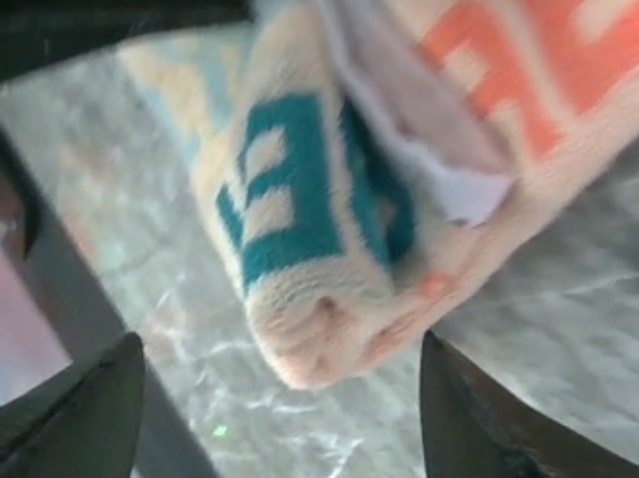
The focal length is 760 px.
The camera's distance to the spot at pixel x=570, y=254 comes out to 173 mm.
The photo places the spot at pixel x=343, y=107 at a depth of 167 mm.
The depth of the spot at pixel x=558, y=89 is 148 mm.
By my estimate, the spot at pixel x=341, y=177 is 160 mm from the camera.
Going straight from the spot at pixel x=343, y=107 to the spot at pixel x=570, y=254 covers 61 mm.
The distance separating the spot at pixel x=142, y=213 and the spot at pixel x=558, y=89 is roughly 244 mm.
